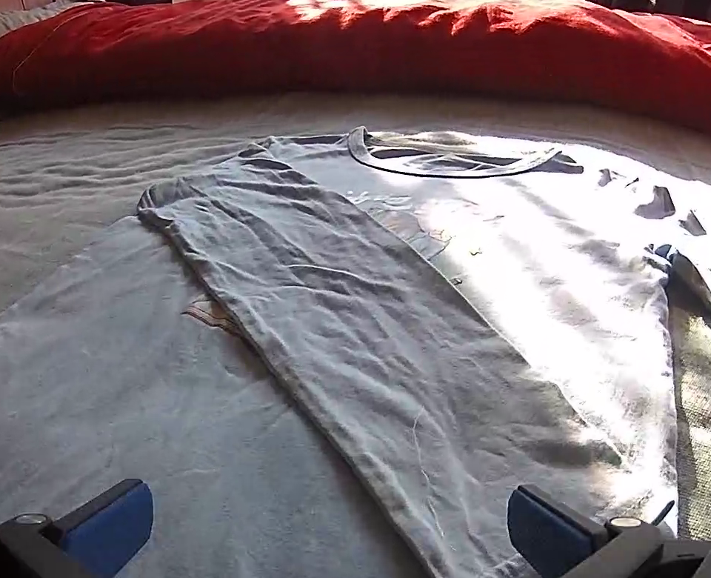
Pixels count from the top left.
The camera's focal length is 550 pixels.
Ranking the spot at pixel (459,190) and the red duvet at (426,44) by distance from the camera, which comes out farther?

The red duvet at (426,44)

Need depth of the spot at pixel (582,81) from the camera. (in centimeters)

64.7cm

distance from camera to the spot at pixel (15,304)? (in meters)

0.306m

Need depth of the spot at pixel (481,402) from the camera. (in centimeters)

21.4cm

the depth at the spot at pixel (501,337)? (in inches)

9.6in

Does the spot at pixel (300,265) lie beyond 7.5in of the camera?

Yes

